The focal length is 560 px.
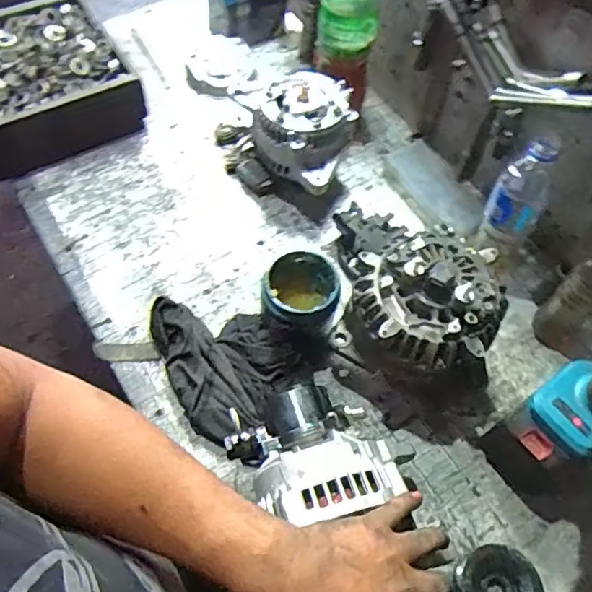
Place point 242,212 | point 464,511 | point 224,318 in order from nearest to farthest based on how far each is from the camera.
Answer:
point 464,511, point 224,318, point 242,212

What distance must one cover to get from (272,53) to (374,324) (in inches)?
23.84

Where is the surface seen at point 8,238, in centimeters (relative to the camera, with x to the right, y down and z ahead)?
(-89.9, -17.9, 171.8)

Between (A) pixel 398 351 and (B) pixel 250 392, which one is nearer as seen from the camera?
(A) pixel 398 351

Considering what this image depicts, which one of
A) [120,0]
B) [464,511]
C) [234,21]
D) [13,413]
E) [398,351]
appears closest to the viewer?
[13,413]

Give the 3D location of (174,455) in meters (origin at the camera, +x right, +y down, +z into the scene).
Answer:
(-0.092, 0.120, 0.421)

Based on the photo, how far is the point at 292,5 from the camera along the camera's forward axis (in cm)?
98.1

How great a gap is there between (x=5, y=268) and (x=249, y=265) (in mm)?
1225

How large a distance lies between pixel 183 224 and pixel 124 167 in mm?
137

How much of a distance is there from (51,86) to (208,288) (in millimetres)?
371

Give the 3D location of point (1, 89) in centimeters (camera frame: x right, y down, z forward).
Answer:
(-41.2, -28.9, 76.8)

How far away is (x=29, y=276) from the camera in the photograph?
5.407 ft

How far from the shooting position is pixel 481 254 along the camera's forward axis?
0.611 meters

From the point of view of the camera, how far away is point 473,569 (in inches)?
23.09

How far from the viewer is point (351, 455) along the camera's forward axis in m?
0.516

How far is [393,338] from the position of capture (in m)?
0.568

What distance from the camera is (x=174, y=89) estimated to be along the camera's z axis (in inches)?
36.28

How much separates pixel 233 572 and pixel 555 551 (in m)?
0.397

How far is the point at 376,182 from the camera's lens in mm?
867

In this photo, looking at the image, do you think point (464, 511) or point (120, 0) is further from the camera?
point (120, 0)

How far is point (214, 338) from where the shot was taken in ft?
2.271

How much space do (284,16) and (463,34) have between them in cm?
44.2

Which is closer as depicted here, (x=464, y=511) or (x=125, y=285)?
(x=464, y=511)
